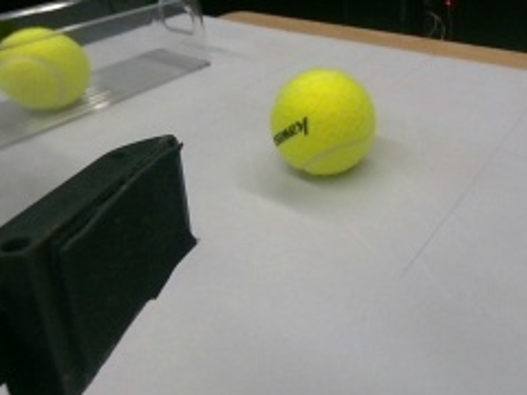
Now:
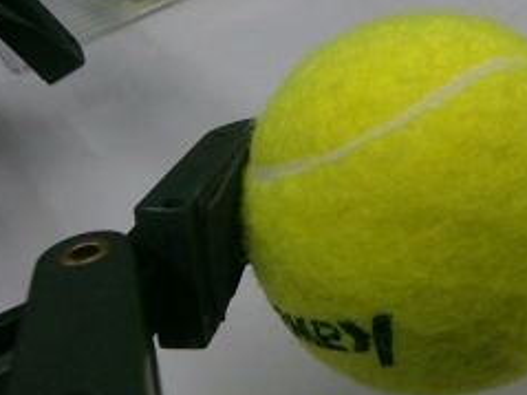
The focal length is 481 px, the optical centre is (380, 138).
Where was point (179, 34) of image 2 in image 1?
[78, 142]
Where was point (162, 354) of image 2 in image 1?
hidden
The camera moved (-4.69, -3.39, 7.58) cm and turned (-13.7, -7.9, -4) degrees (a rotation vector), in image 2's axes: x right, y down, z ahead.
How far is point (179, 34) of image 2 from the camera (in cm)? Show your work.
Same point in image 1: (78, 142)
Lens distortion: small
Without the rotation = (78, 142) rotated by (13.7, 7.9, 4) degrees = (161, 11)
Shift in y = 11 - 34 = -23 px
Pixels from centre = 11 - 138 = -127 px
Depth = (focal length * move down - pixels from centre * move ahead) / shift = (481 * (-3.39) - (-127) * 7.58) / (-23) = (-1630.59 - (-962.66)) / (-23) = -667.93 / (-23) = 29.0 cm
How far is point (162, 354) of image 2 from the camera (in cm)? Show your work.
Same point in image 1: hidden, so can't triangulate
Depth: about 14.9 cm
